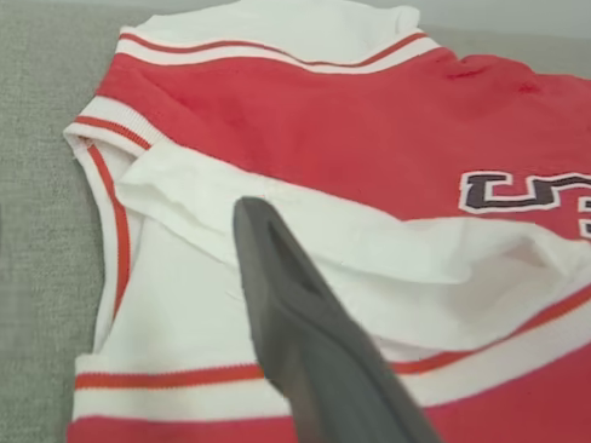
Please report the distance between the lens and the point at (500, 401). Report lengths in centimeters. Roughly is fine.
18

Where along the depth axis is the point at (151, 282), counting from the camera, in centimeters? Roughly is fine.
17

In terms of distance to the camera, which is greater: the point at (374, 437) or the point at (38, 289)?
point at (38, 289)

Given the point at (229, 344) and the point at (310, 143), return the one closer to the camera.
point at (229, 344)

how about the point at (178, 402), is it farther than 6 cm from the camera
Answer yes or no.
Yes

Judging from the image, how far is the point at (38, 289) from the point at (374, 437), in centimeters? Roughly is fine.
12

